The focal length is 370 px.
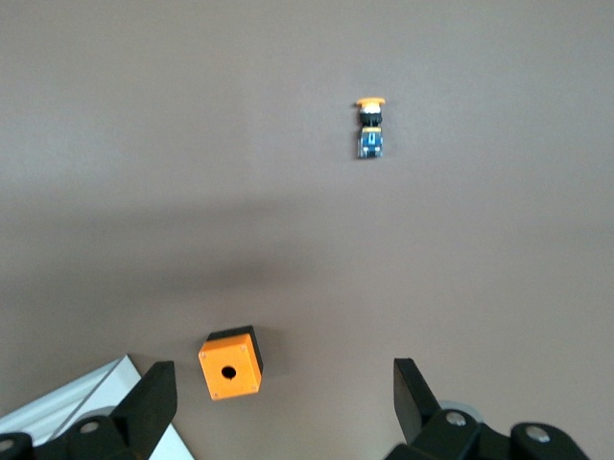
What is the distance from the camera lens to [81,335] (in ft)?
1.933

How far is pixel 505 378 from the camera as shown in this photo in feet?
1.960

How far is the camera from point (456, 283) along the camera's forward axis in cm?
56.6

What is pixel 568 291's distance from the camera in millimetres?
567

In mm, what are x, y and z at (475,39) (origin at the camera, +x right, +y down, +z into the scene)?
(224, -259, 497)

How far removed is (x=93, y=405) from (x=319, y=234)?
380mm

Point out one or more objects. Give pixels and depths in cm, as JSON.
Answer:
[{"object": "orange cube", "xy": [230, 363], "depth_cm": 52.9}, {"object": "button", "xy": [370, 130], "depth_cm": 49.5}]

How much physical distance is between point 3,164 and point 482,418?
84.5 cm

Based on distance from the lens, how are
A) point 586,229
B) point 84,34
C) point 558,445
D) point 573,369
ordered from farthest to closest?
point 573,369
point 586,229
point 84,34
point 558,445

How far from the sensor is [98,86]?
0.514m

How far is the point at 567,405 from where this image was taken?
0.607 m

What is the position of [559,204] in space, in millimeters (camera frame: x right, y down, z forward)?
(368, -40, 540)

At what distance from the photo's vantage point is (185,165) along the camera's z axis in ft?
1.756

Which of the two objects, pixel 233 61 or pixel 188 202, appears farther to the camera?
pixel 188 202

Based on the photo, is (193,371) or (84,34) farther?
(193,371)

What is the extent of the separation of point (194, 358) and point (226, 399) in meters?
0.088

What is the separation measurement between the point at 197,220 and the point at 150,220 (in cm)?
7.1

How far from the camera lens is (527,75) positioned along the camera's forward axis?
1.657 feet
